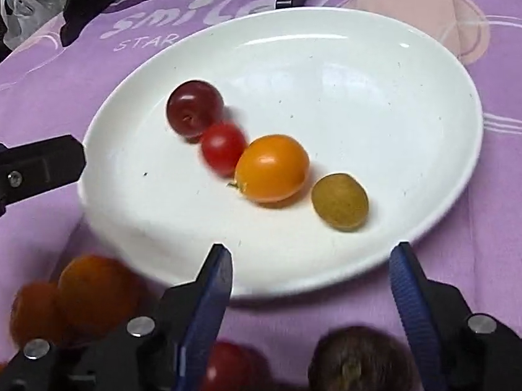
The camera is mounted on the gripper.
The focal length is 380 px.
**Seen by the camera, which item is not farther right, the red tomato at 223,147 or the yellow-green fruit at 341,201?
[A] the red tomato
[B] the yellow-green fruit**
A

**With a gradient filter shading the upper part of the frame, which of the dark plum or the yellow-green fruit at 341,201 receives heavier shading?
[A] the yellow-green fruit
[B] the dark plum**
B

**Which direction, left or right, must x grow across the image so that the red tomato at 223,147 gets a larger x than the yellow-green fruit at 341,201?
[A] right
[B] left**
B

